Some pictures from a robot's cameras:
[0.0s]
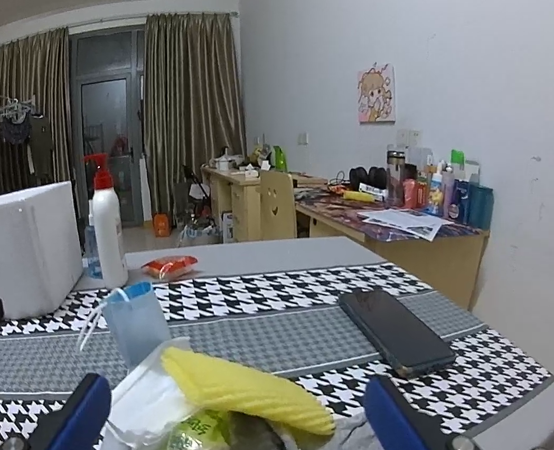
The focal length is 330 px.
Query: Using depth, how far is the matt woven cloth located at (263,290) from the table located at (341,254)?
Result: 21.9 centimetres
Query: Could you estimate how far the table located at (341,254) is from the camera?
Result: 60.0 centimetres
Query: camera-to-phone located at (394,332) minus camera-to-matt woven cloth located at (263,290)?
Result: -12.0 centimetres
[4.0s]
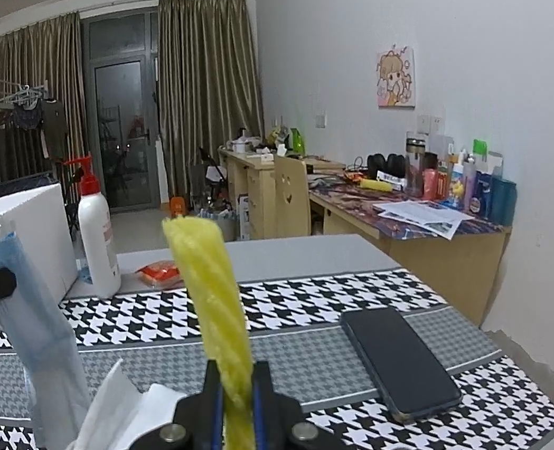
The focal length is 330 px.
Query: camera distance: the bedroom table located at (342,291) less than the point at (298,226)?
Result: yep
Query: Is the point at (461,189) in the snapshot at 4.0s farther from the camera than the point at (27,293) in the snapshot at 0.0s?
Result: yep
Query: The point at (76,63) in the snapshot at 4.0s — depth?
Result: 294.8 centimetres
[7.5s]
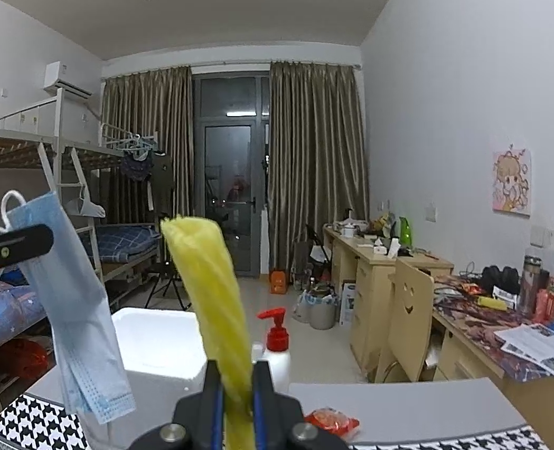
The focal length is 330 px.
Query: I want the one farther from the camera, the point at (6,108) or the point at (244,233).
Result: the point at (244,233)
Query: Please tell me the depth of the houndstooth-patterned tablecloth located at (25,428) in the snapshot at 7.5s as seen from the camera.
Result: 30.7 centimetres
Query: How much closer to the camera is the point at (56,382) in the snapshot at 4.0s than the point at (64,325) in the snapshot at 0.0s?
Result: 15.6 centimetres
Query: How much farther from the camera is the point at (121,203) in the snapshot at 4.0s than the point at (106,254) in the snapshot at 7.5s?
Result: 88.1 centimetres
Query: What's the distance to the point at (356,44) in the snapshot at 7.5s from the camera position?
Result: 366.4 centimetres
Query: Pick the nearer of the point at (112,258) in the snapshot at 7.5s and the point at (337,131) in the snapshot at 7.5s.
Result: the point at (112,258) in the snapshot at 7.5s
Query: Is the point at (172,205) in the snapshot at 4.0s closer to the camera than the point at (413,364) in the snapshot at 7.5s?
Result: nope
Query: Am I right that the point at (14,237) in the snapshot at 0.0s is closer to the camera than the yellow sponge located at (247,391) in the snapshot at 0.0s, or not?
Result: nope
